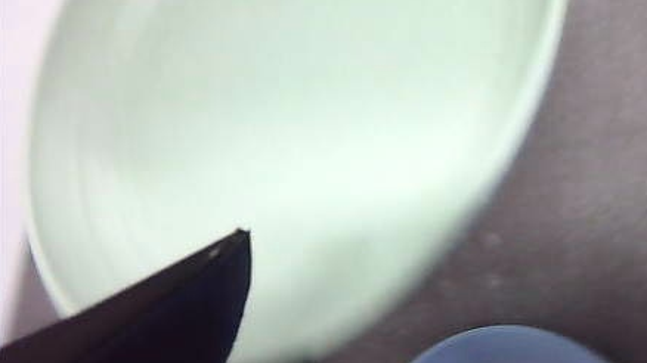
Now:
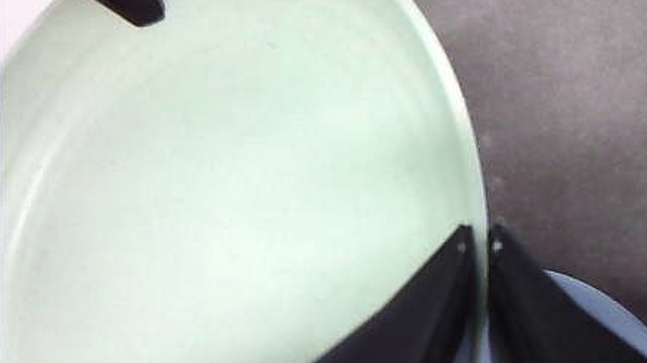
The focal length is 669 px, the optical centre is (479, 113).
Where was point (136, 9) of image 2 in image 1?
moved
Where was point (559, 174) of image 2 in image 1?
[557, 238]
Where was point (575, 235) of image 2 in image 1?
[569, 300]
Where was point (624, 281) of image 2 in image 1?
[616, 350]
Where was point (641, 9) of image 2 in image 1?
out of view
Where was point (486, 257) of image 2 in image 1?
on the gripper
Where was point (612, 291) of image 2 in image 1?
[603, 360]
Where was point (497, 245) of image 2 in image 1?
on the gripper
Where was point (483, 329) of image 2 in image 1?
on the gripper
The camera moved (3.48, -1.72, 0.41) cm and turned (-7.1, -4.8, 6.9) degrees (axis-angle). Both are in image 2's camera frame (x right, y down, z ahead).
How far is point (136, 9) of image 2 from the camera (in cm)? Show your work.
Match in image 1: it moved, so can't triangulate
Estimated depth: about 18.0 cm
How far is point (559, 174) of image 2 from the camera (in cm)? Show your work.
Match in image 1: (557, 238)
Lens distortion: small
With the camera's turn undone = (557, 238) rotated by (7.1, 4.8, -6.9) degrees = (622, 141)
Parallax in x = 622 - 559 = 63 px
Pixels from centre = 622 - 479 = 143 px
Depth = (focal length * move right - pixels from centre * move ahead) / parallax = (669 * 3.48 - 143 * 0.41) / 63 = (2328.12 - 58.63) / 63 = 2269.49 / 63 = 36.0 cm
